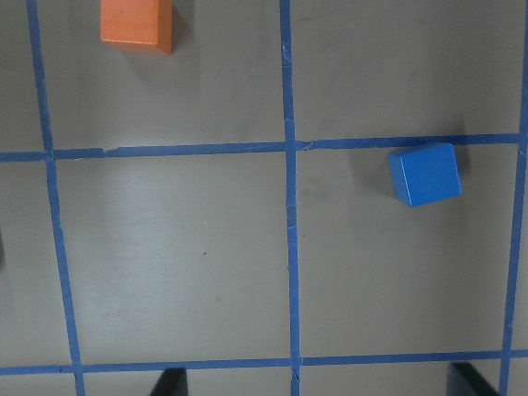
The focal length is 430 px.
Straight-line distance, gripper fingertips to the blue block? -> roughly 28 cm
